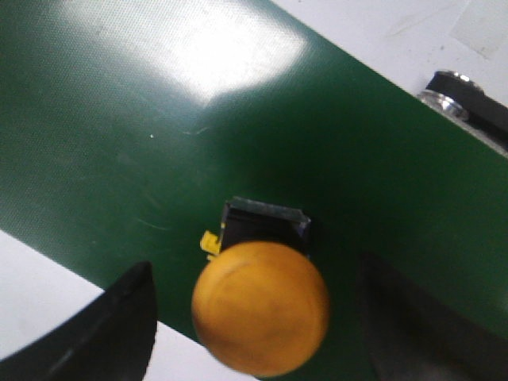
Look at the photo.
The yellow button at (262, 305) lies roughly 0.8 cm from the fingertips.
